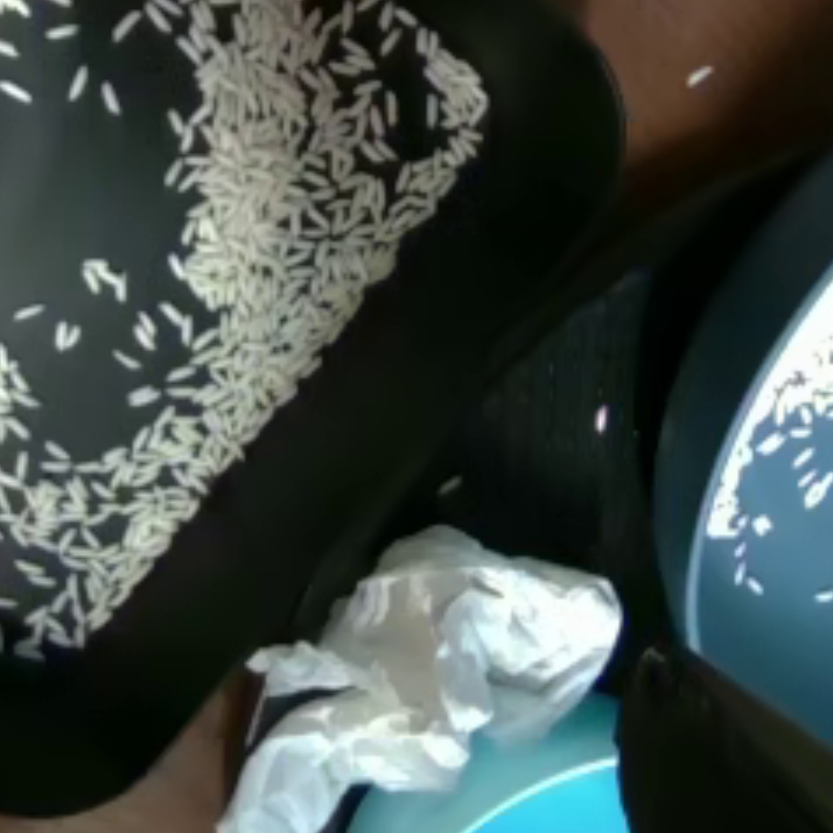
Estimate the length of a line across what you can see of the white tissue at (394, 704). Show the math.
Actual size: about 4.5 cm
Edges: (340, 607), (442, 790)
Size in the image = sqrt((442 - 340)^2 + (790 - 607)^2) = 210 px
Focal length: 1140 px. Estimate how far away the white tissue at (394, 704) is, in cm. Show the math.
Distance from the camera = focal length * actual size / size in the image = 1140 * 4.5 / 210 = 24.4 cm
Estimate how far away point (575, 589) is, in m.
0.25
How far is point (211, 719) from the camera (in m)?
0.27
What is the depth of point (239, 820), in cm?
24.7
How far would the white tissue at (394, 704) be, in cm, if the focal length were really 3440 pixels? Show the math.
Distance from the camera = focal length * actual size / size in the image = 3440 * 4.5 / 210 = 73.7 cm
